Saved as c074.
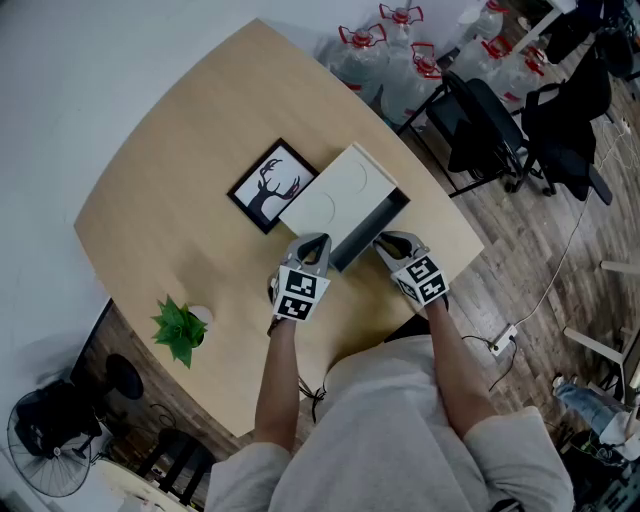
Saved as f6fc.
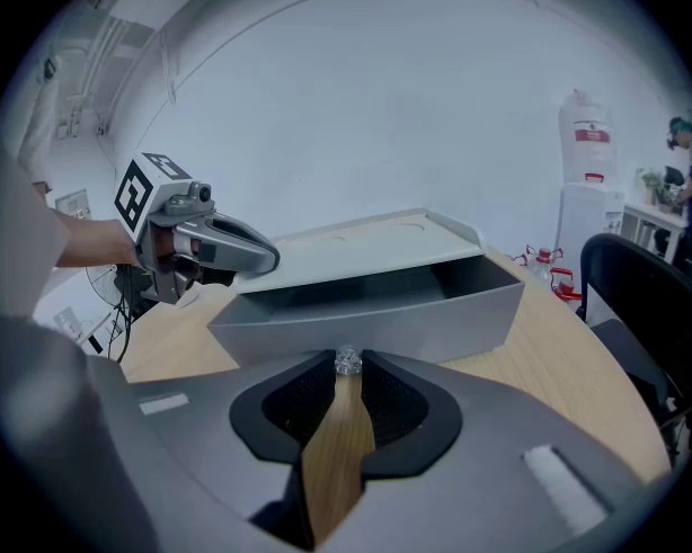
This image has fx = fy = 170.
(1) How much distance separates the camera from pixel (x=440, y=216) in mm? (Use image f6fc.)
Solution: 185 mm
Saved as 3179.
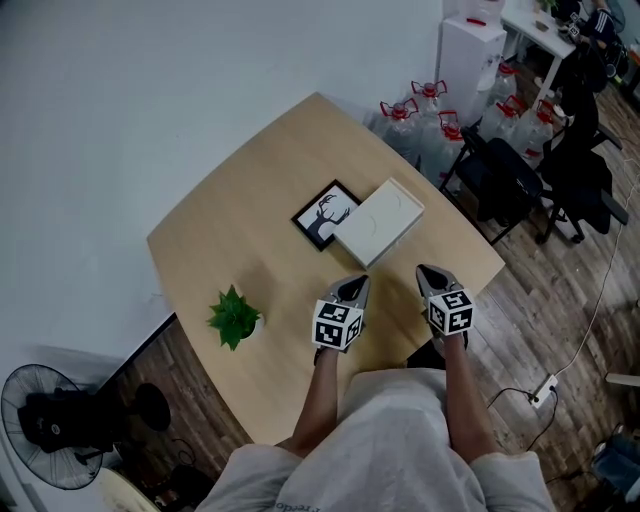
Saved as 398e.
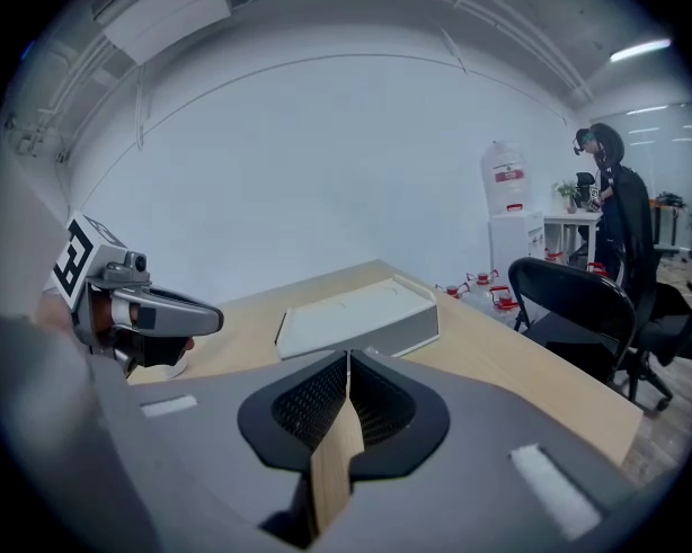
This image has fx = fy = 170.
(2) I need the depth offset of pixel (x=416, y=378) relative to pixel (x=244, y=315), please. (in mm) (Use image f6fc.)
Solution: -97 mm
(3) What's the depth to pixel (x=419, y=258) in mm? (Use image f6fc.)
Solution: 126 mm
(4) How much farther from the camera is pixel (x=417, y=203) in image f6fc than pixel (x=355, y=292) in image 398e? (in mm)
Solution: 355 mm
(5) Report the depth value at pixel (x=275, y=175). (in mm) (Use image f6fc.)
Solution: 756 mm
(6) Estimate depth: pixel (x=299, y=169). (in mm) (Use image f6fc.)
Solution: 726 mm
